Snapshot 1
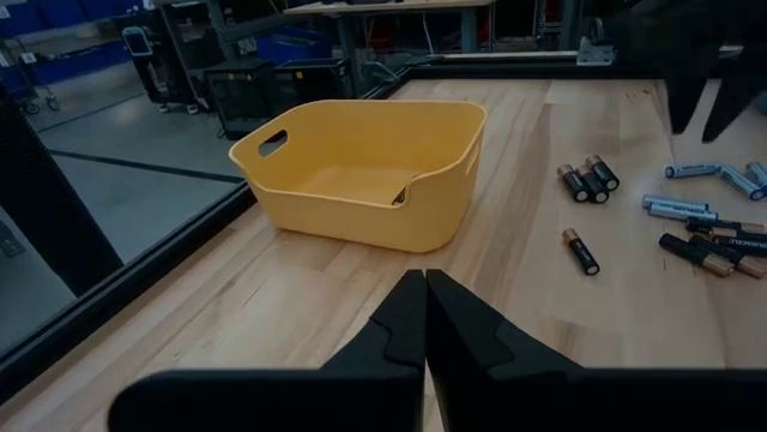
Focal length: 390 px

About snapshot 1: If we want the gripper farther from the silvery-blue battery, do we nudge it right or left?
left
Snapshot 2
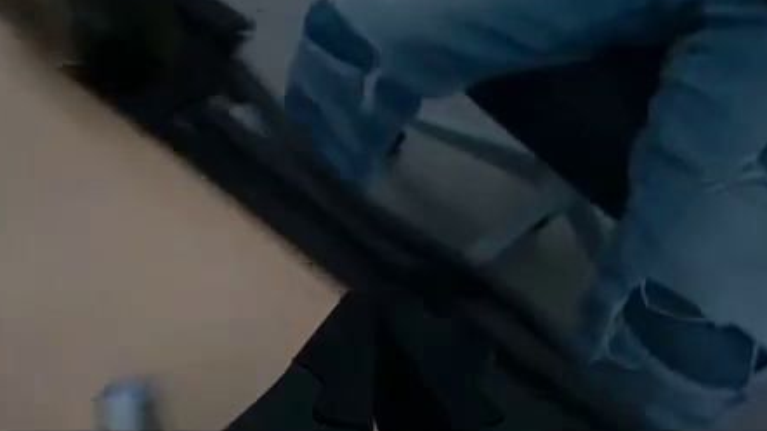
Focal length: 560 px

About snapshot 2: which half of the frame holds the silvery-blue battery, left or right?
left
